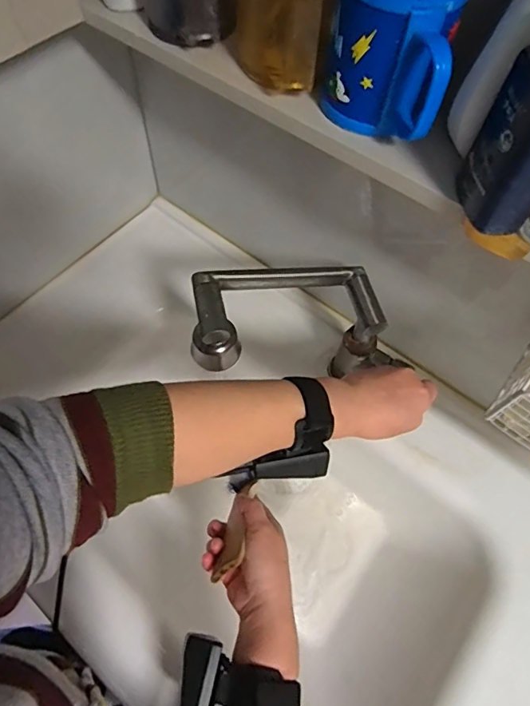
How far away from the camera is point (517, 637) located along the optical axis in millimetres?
502

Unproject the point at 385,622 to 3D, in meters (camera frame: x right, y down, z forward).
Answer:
(0.141, 0.313, 0.573)

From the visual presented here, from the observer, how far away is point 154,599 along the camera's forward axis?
51.5 centimetres

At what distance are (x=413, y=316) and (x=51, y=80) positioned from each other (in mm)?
500

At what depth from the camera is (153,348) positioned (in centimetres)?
65.5

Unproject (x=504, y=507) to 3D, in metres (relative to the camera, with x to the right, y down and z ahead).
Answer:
(0.275, 0.176, 0.557)

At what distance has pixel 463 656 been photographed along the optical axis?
1.645 ft

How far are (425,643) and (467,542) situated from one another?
0.119 meters

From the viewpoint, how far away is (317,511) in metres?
0.671

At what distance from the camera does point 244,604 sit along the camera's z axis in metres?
0.434

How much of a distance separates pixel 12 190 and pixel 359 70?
1.362ft

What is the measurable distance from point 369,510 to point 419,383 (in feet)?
0.963

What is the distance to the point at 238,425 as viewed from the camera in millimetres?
338

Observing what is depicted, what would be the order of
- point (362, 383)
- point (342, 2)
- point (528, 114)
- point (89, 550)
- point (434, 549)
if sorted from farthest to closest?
1. point (434, 549)
2. point (89, 550)
3. point (362, 383)
4. point (342, 2)
5. point (528, 114)

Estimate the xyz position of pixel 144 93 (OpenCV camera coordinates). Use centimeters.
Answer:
(-15.3, -33.0, 57.0)

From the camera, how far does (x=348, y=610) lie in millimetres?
604

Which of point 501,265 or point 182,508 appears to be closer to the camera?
point 501,265

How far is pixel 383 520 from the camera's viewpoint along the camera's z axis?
2.128ft

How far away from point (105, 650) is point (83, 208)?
51.5cm

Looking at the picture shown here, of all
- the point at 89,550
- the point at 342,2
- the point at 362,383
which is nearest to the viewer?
the point at 342,2

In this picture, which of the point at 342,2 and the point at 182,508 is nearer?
the point at 342,2

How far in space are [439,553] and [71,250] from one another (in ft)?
2.065

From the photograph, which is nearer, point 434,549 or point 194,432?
point 194,432
